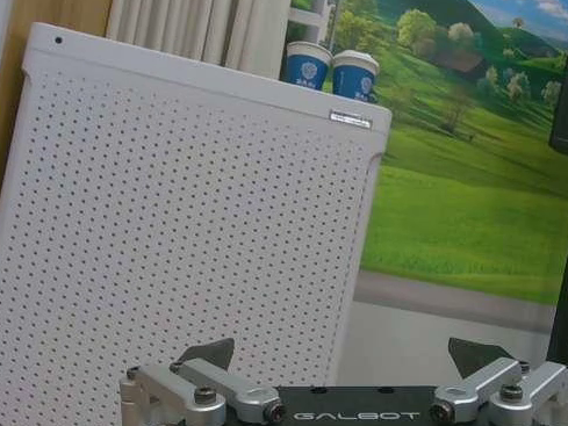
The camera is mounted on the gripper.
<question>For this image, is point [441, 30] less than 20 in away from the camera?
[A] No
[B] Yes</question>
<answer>[A]</answer>
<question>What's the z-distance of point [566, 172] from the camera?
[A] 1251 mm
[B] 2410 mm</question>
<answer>[A]</answer>
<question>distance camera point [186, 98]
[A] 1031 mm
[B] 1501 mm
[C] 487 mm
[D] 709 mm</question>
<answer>[D]</answer>
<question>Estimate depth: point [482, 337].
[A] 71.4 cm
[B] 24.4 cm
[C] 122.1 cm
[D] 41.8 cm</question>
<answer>[C]</answer>
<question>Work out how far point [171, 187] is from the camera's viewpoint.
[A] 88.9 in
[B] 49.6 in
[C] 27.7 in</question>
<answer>[C]</answer>
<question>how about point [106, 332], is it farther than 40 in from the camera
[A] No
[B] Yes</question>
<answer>[A]</answer>
